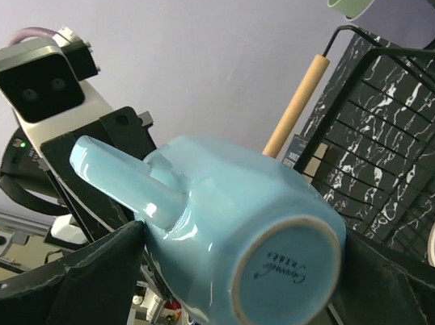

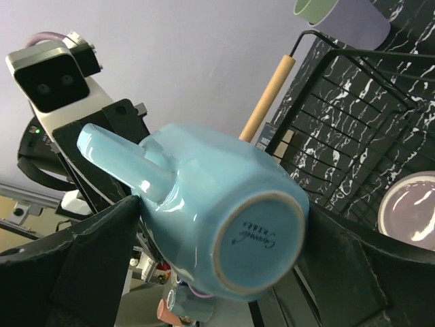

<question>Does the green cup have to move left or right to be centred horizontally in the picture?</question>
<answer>left</answer>
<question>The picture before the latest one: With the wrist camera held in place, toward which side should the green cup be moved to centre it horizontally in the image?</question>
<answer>left</answer>
